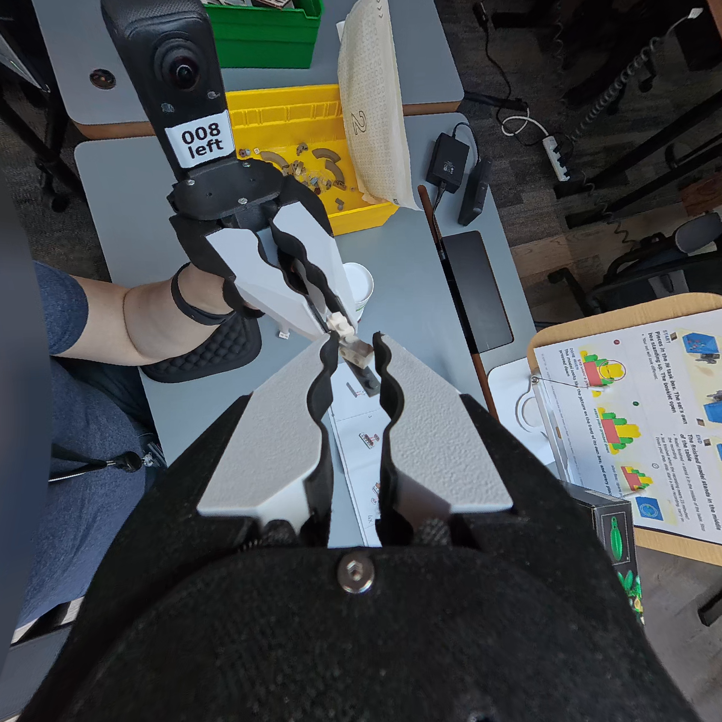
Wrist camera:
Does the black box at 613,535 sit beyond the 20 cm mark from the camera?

Yep

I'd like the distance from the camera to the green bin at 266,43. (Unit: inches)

20.5 in

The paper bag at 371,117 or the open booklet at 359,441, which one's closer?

The paper bag

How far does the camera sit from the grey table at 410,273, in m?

0.610 m

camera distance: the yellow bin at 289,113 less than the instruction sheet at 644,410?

Nope

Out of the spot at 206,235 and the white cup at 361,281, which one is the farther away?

The white cup at 361,281

